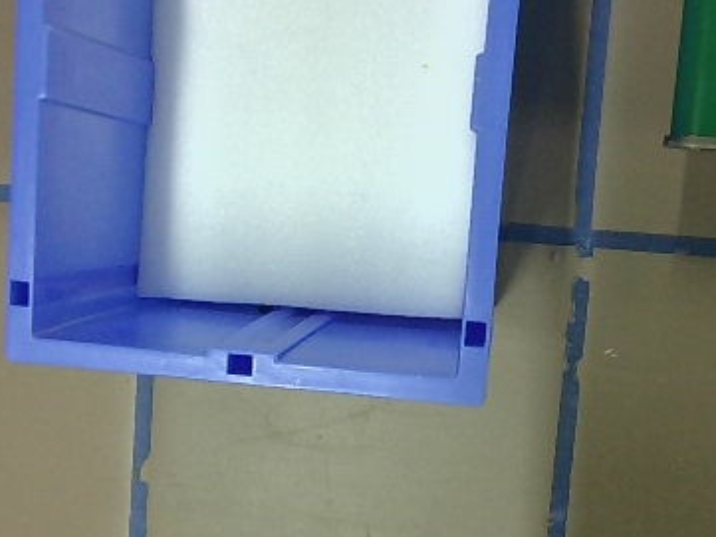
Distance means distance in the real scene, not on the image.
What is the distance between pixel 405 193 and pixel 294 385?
0.449 ft

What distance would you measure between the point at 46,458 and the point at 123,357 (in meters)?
0.193

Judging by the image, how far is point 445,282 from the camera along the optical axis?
0.471 metres

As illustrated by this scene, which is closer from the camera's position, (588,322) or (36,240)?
(36,240)

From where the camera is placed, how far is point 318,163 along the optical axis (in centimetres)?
47.8

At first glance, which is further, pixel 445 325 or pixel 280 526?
pixel 280 526

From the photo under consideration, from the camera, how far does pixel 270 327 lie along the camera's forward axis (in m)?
0.447

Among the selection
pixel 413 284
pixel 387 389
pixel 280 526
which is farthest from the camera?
pixel 280 526

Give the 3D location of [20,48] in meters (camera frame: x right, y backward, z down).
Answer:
(-0.137, -0.389, -0.090)

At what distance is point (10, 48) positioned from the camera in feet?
1.757

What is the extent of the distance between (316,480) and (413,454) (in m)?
0.058

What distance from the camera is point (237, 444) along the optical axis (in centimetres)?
53.1

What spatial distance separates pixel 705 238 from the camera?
479 mm

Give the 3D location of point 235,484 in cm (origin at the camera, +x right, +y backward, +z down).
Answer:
(-7.1, -53.4, 12.5)

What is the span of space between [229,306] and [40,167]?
5.12 inches

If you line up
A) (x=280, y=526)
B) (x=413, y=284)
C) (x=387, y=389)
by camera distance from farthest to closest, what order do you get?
(x=280, y=526) → (x=413, y=284) → (x=387, y=389)

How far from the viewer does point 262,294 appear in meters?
0.486

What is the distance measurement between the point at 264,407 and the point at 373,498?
8.1 cm

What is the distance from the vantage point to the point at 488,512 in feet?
1.673

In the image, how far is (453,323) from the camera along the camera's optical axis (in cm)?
47.5

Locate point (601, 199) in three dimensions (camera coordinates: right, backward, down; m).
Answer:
(0.131, -0.487, -0.037)

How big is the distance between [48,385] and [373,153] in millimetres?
239
